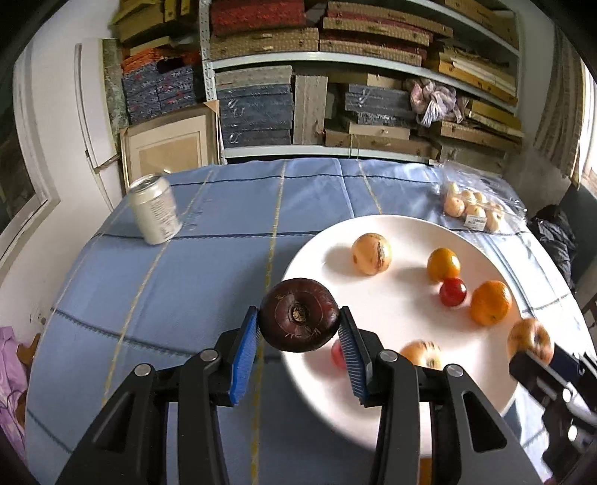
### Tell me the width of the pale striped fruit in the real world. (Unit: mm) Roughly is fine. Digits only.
41

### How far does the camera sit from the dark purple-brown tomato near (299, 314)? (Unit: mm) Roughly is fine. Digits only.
114

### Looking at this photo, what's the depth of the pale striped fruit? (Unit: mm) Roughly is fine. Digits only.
220

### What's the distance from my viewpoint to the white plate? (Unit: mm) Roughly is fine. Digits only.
263

